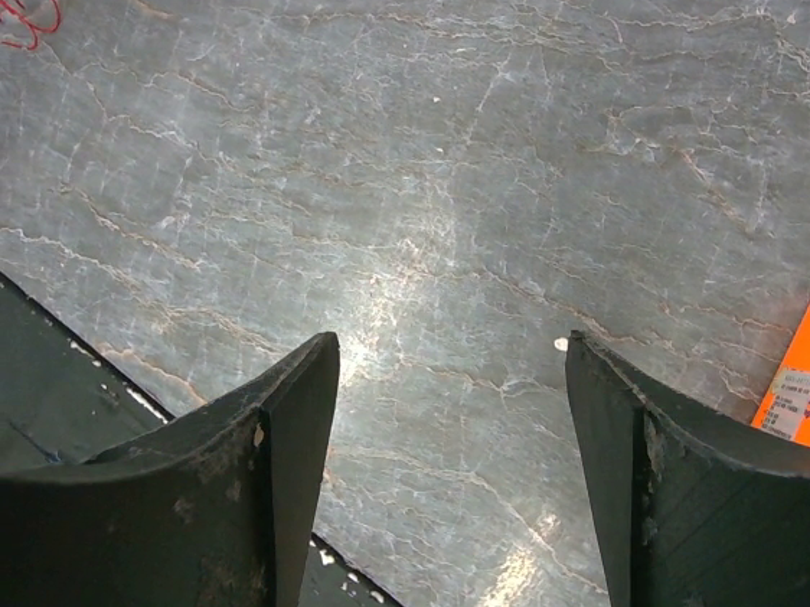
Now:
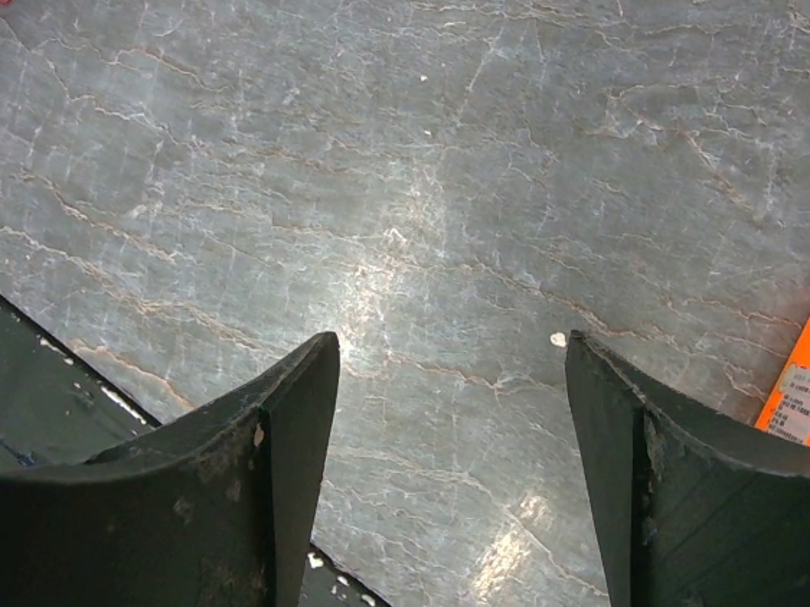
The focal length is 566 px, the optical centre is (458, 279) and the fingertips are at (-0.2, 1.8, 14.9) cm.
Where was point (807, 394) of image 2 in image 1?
[796, 393]
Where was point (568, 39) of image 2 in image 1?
[571, 64]
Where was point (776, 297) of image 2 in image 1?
[768, 305]
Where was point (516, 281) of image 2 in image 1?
[522, 289]
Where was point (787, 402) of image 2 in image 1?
[778, 402]
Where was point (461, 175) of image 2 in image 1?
[471, 189]
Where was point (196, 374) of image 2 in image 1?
[217, 376]
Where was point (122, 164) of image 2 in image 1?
[153, 178]
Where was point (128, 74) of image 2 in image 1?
[162, 95]
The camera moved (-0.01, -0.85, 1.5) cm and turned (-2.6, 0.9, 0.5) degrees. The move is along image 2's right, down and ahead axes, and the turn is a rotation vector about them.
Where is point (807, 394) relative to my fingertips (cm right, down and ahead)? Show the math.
Match in image 1: (796, 393)
Lens distortion: small
Corrected for the turn = (796, 393) rotated by (2.6, -0.9, -0.5) degrees = (782, 363)
Shift in y = 363 - 394 = -31 px
Pixels from centre = 363 - 279 = 84 px
Depth = (focal length × move down - pixels from centre × move ahead) / shift = (566 × (-0.85) - 84 × 1.5) / (-31) = (-481.1 - 126) / (-31) = -607.1 / (-31) = 19.6 cm
Right of the camera ≈ 12.3 cm
Down from the camera ≈ 4.0 cm
Offset = (right, down, depth) - fingertips = (12.3, 4.0, 19.6) - (-0.2, 1.8, 14.9) = (12.5, 2.2, 4.7) cm
Between the fingers? no
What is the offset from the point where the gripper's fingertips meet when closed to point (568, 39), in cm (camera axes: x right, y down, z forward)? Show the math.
Match in image 1: (571, 64)
Lens distortion: small
Corrected for the turn = (571, 64) rotated by (2.6, -0.9, -0.5) degrees = (562, 34)
Shift in x = 562 - 568 = -6 px, too small to triangulate
Depth by eye ≈ 25.1 cm
Right of the camera = (x - centre x) × depth / focal length = (568 - 458) × 25.1 / 566 = 4.9 cm
Down from the camera = (y - centre y) × depth / focal length = (39 - 279) × 25.1 / 566 = -10.6 cm
Offset = (right, down, depth) - fingertips = (4.9, -10.6, 25.1) - (-0.2, 1.8, 14.9) = (5.1, -12.4, 10.2) cm
Between the fingers? no
